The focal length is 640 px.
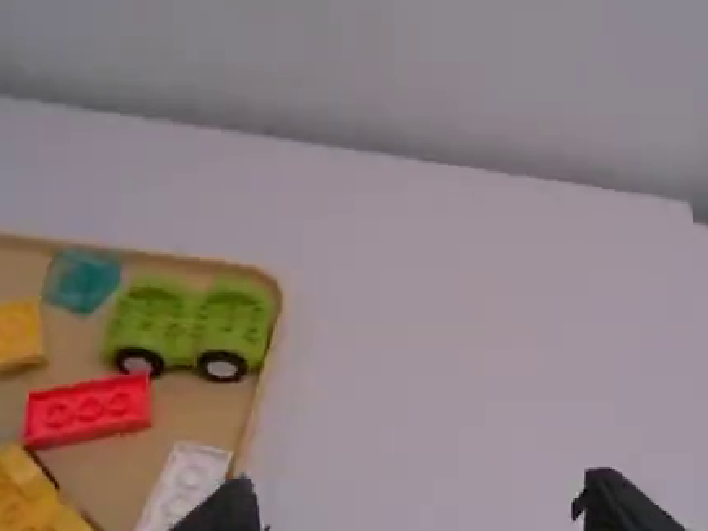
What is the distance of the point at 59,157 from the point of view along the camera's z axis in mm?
543

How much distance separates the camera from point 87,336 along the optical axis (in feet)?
1.361

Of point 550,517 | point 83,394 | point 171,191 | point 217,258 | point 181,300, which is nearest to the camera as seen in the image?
point 550,517

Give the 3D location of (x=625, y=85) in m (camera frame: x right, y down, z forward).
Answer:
(0.224, -0.149, 0.505)

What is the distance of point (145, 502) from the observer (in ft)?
1.125

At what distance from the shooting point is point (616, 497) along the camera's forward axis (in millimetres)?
79

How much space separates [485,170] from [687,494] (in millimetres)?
332

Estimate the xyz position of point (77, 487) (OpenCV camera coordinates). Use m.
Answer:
(-0.145, 0.117, 0.347)

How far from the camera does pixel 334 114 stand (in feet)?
1.888

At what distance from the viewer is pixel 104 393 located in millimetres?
379

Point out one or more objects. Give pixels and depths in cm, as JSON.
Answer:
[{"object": "red brick", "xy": [87, 409], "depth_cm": 37.1}, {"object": "small yellow brick", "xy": [10, 336], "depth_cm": 38.9}, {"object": "white brick", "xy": [179, 495], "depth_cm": 33.4}]

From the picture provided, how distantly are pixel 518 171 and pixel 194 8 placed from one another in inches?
12.17

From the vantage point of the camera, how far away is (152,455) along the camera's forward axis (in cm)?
36.1

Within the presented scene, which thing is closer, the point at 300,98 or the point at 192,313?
the point at 192,313

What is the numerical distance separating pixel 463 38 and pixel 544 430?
311 mm

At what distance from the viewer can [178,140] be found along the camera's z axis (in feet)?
1.854

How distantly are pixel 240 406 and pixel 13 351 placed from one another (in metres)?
0.132

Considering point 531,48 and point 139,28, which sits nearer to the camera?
point 531,48
